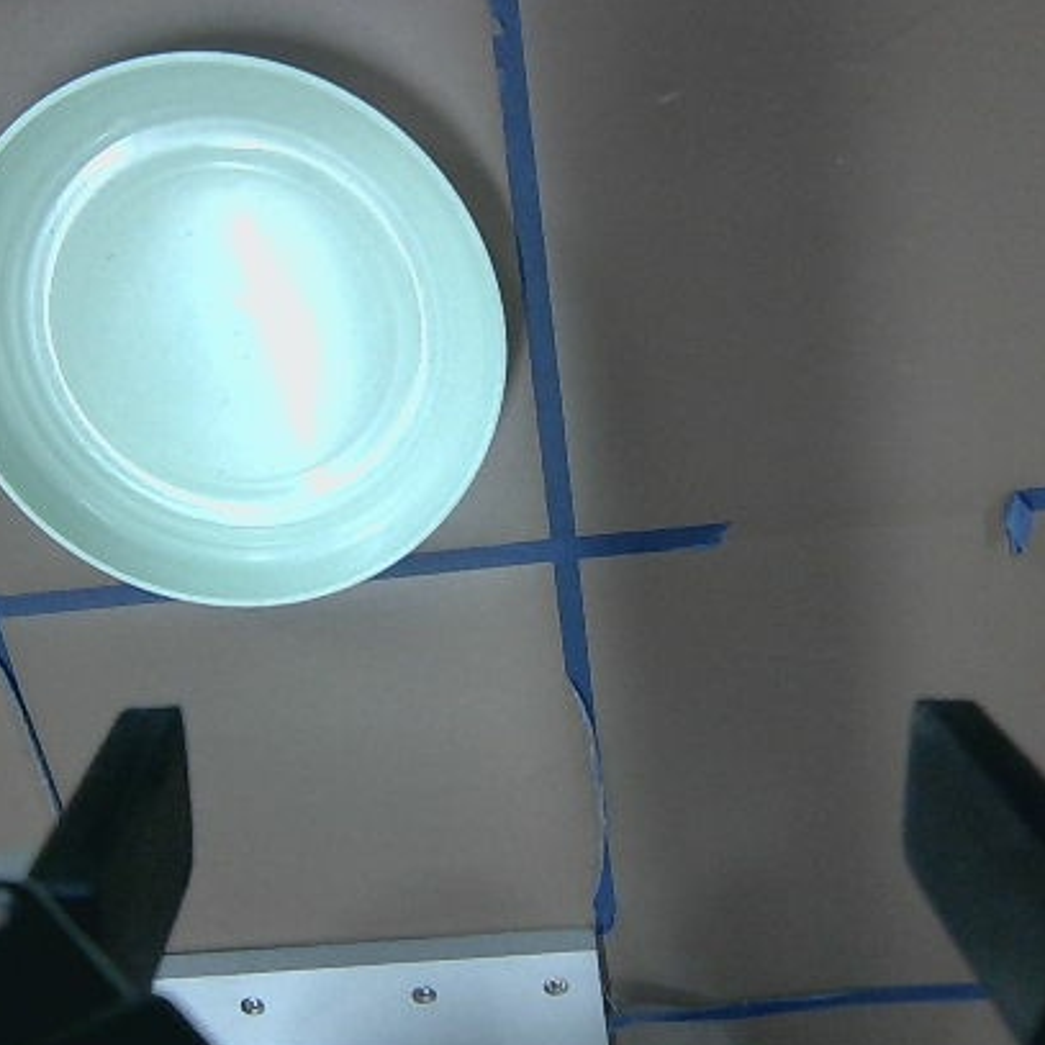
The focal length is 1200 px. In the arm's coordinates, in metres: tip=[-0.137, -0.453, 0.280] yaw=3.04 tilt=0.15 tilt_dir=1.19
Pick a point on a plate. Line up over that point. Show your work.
Plate: pixel (224, 340)
Going straight down, the gripper lands at: (539, 277)
Offset right in the image ≈ -0.112 m
Offset up in the image ≈ -0.021 m
Image right, in the arm's axes = (cos(yaw), sin(yaw)) = (cos(3.04), sin(3.04)) = (-0.995, 0.101)
Image up, in the arm's axes = (-sin(yaw), cos(yaw)) = (-0.101, -0.995)
Move = offset right × image right + offset up × image up = -0.112 × (-0.995, 0.101) + (-0.021) × (-0.101, -0.995) = (0.114, 0.010) m
New position = tip + move = (-0.137, -0.453) + (0.114, 0.010) = (-0.023, -0.443) m
Length of the move = √(0.114² + 0.010²) = 0.114 m
Lined up before the move (within 0.02 m)? 0.114 ≥ 0.02, so no
